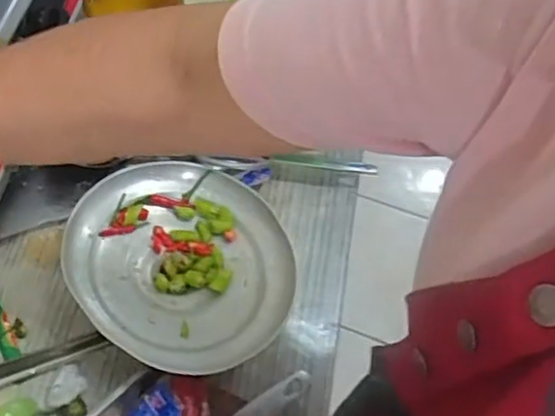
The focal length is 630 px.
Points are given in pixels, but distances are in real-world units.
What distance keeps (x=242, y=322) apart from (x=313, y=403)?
0.099m

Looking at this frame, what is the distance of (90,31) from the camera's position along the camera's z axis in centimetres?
34.7

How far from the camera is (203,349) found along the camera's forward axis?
556mm

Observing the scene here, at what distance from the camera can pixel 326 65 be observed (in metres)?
0.280

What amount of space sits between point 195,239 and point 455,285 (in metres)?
0.348

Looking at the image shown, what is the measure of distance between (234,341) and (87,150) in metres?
0.249

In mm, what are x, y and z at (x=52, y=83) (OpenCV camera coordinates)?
(-126, -69, 333)

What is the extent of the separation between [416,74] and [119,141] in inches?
7.08

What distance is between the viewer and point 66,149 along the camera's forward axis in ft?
1.199

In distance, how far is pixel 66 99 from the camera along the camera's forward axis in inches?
13.17

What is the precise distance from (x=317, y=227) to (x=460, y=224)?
16.13 inches

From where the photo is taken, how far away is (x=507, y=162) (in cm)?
26.2

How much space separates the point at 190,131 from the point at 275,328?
10.29 inches

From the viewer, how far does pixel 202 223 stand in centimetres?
63.0

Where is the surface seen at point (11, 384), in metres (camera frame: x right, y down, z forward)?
(-0.236, 0.156, 0.548)

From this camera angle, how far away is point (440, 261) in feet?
1.045

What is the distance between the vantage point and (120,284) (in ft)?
1.889

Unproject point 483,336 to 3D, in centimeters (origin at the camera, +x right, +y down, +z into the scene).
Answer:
(7.7, 4.8, 28.5)
